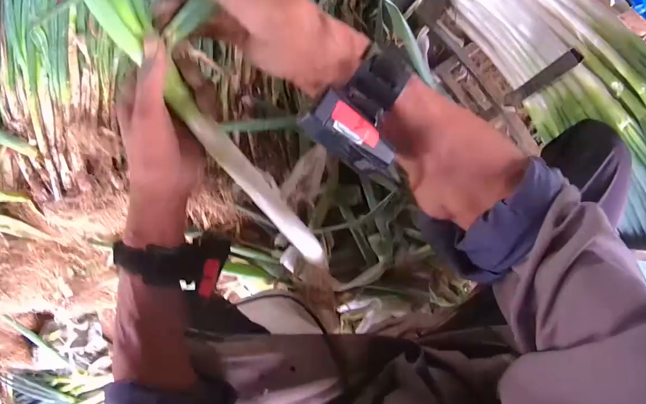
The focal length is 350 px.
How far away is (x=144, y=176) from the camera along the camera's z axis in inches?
9.74

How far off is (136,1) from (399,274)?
64.0cm

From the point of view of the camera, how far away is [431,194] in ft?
0.934

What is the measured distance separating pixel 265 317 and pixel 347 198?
29.0cm

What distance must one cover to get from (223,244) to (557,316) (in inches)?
11.36

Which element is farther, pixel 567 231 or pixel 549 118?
pixel 549 118

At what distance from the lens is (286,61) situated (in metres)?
0.236

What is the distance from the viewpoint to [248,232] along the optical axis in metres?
0.724

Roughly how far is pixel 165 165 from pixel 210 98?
71mm

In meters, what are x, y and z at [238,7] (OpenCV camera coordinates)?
(-0.057, -0.141, 0.215)

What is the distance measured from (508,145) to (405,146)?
0.301 ft

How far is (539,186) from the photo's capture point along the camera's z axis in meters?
0.232

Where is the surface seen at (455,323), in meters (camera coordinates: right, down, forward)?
(0.234, 0.207, 0.542)

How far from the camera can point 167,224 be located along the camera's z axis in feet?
0.892

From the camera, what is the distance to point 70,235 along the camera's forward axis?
59.5 cm

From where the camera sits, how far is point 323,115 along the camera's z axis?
0.216 metres

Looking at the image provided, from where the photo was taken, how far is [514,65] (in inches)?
21.69

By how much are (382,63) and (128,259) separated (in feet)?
0.841

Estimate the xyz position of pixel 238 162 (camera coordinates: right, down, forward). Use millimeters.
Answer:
(-83, -39, 331)
